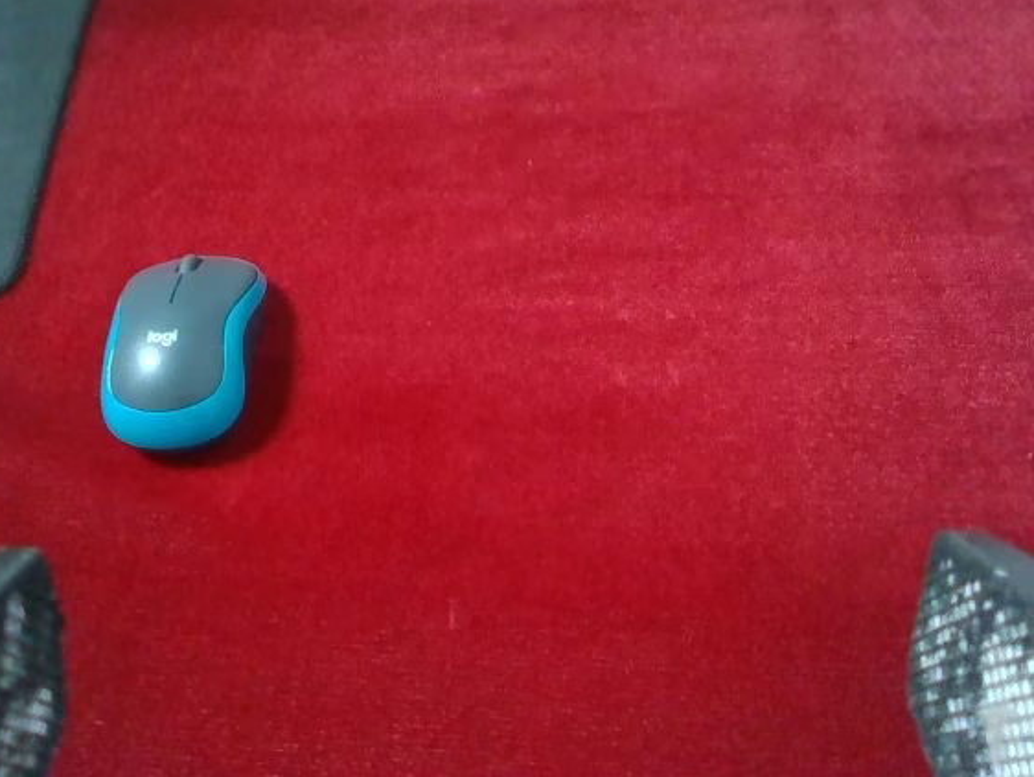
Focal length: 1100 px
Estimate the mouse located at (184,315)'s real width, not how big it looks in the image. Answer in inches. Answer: About 2.1 in.
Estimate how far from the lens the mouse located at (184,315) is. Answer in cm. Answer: About 42.5 cm.
